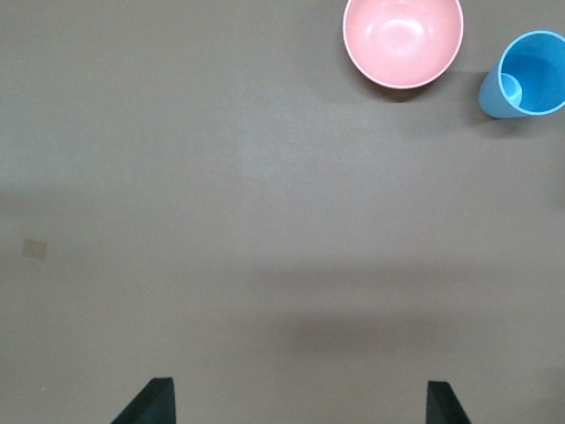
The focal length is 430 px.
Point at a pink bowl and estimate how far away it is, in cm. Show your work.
Pixel: (402, 21)
Opposite edges: (343, 27), (462, 27)
Apparent size = 462 - 343 = 119 px
Actual size ~ 13.5 cm
Distance from the camera = focal length * actual size / apparent size = 430 * 13.5 / 119 = 48.8 cm
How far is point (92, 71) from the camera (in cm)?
54.2
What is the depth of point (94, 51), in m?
0.539
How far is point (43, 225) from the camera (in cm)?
56.2
